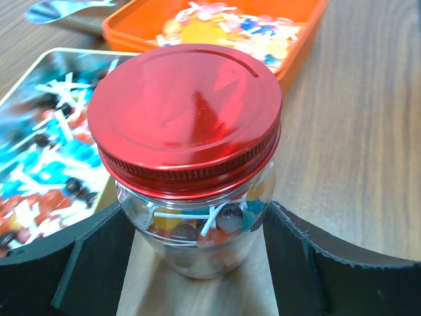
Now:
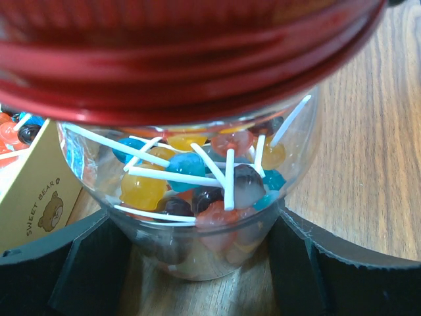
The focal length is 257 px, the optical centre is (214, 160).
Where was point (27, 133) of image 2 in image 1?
hidden
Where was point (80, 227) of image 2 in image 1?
on the gripper
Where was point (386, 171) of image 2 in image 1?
[369, 146]
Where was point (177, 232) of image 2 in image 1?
moved
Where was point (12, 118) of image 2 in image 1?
hidden
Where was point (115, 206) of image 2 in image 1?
moved
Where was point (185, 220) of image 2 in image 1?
moved
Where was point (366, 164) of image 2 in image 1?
[353, 141]
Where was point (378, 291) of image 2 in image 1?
on the gripper
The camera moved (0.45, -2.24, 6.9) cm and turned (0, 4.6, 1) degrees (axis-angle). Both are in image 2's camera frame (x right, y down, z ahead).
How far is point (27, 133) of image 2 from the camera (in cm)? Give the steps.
Same point in image 1: hidden, so can't triangulate
Estimated depth: about 16.2 cm
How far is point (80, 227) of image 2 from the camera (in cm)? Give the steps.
Same point in image 1: it moves with the camera, so can't triangulate
Estimated depth: about 9.5 cm
